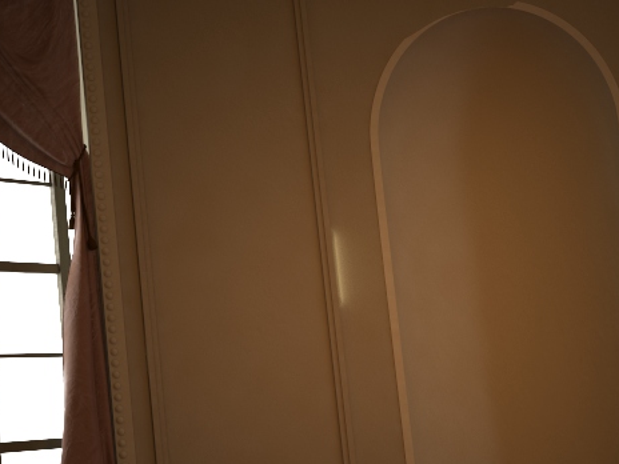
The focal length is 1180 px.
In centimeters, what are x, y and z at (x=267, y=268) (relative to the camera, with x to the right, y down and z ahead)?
(-15, 13, 427)

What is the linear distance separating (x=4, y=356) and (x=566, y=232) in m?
2.20

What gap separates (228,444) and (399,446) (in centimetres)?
61

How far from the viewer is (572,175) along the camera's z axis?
4.70 meters

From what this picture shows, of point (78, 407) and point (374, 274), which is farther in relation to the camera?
point (374, 274)

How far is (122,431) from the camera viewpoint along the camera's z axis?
399 centimetres

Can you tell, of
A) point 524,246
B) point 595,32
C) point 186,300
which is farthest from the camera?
point 524,246

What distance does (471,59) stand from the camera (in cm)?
477

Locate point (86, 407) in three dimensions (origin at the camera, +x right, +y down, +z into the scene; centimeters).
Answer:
(-73, 58, 389)

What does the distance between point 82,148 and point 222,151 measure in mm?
493

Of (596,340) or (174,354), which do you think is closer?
(174,354)

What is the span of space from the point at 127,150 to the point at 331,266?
0.83 metres

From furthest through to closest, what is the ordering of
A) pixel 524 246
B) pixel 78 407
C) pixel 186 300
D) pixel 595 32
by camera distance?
pixel 524 246 > pixel 595 32 > pixel 186 300 > pixel 78 407

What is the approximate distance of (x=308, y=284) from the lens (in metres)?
4.28

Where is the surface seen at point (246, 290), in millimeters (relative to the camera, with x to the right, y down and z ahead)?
(-225, 209, 4239)

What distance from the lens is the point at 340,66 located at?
176 inches

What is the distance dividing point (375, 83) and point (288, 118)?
36 centimetres

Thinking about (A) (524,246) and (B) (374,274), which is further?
(A) (524,246)

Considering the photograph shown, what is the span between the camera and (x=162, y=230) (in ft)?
13.8

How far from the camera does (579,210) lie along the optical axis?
4.67 m

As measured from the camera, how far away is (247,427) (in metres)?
4.13

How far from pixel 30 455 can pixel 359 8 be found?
2025 mm

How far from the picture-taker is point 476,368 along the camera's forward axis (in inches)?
185
